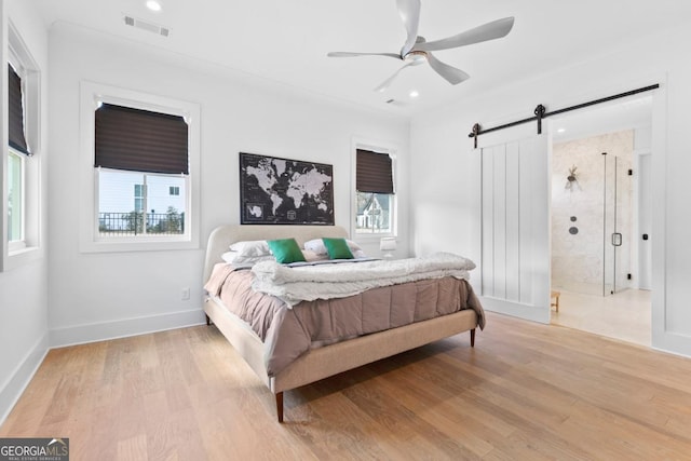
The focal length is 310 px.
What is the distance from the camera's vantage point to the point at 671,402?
2008mm

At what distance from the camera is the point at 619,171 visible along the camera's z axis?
17.3 feet

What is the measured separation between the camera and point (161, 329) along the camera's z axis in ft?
10.8

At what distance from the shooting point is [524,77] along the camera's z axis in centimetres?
370

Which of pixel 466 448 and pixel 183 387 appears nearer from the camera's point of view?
pixel 466 448

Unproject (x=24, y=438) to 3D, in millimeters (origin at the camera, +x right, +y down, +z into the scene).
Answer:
(-1687, 1094, 1633)

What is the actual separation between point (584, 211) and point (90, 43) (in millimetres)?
7447

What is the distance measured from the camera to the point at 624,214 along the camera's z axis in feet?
17.6

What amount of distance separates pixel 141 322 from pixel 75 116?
2084mm

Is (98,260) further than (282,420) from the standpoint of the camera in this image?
Yes

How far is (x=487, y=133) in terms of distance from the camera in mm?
4211

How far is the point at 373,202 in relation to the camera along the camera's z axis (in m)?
5.13

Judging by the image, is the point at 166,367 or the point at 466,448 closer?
the point at 466,448

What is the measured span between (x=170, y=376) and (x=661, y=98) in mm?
4817

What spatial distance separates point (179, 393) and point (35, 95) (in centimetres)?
265

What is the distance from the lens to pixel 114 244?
10.1 feet

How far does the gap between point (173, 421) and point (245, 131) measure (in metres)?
3.11

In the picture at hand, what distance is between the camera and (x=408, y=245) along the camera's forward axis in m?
5.38

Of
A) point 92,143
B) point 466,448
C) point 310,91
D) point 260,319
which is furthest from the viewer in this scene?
point 310,91

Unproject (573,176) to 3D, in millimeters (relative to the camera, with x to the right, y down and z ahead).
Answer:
(4231, -1000, 5762)

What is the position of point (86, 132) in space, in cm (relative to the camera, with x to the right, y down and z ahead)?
(-247, -94, 297)

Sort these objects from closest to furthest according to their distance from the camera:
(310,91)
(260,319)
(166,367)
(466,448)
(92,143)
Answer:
(466,448)
(260,319)
(166,367)
(92,143)
(310,91)

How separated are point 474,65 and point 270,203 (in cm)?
286
